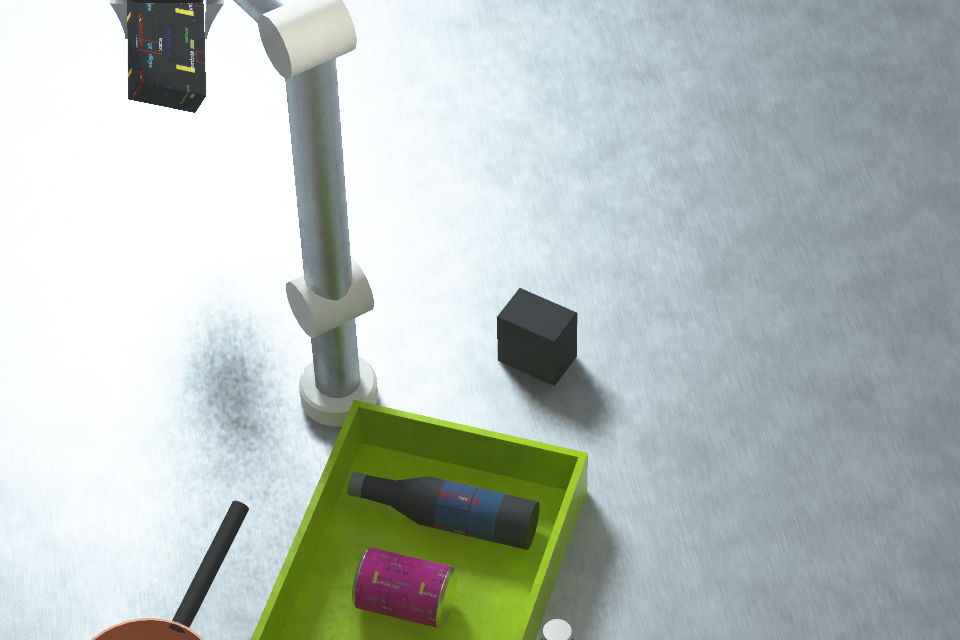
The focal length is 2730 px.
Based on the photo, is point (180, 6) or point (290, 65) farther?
point (180, 6)

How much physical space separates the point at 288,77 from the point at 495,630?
71.9 cm

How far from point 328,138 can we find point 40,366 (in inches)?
25.47

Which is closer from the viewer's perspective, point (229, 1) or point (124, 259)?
point (124, 259)

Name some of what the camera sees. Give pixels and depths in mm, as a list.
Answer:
- box (537, 336): 3426 mm

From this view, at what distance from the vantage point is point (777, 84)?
12.563 ft

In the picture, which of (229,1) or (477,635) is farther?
(229,1)

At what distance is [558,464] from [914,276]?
58.7cm

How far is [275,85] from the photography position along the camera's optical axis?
3848 mm

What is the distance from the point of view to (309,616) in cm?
325.5

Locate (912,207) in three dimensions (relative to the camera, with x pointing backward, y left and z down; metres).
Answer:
(-3.671, -0.581, -0.151)

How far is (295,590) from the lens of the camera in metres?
3.262

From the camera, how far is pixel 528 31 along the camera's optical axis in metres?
3.910

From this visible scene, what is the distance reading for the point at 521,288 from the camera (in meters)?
3.474

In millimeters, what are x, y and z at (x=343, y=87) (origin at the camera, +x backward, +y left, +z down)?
(-3843, 192, -327)

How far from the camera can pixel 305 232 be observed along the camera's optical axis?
3209mm

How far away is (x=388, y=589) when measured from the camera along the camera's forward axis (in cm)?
320.1

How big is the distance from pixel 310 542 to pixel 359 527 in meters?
0.081
